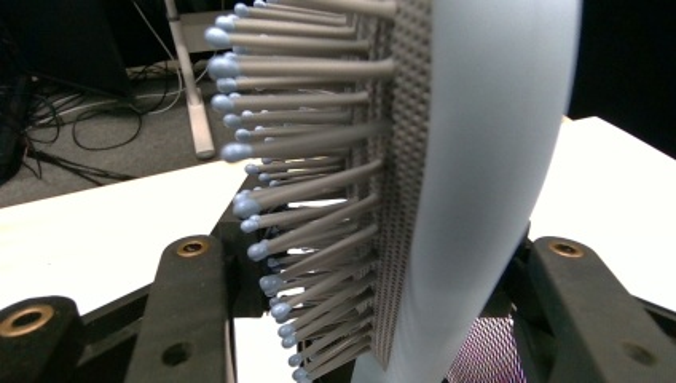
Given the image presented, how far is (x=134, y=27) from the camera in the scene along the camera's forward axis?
4.822 ft

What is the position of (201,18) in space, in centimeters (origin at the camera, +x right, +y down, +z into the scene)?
(-51.9, -66.0, 130.9)

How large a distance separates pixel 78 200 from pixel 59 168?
1176 millimetres

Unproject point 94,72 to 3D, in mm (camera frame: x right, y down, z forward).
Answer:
(-916, -449, 1292)

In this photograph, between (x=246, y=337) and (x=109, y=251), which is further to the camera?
(x=109, y=251)

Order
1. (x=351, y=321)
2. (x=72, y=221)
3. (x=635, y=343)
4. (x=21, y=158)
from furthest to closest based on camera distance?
(x=21, y=158) → (x=72, y=221) → (x=351, y=321) → (x=635, y=343)

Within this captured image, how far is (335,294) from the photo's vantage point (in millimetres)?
79

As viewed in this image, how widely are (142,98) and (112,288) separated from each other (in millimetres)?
1590

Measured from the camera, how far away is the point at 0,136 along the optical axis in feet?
4.08

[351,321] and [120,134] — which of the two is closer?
[351,321]

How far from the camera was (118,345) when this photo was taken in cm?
6.4

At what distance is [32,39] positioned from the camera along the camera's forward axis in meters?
1.24

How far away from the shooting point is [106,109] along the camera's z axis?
1483mm

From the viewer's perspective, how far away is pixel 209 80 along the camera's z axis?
1714 millimetres

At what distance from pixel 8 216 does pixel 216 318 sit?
358mm

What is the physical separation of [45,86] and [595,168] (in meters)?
1.98

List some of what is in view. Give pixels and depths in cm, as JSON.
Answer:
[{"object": "brush", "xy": [469, 184], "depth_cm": 5.1}]

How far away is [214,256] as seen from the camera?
73 millimetres
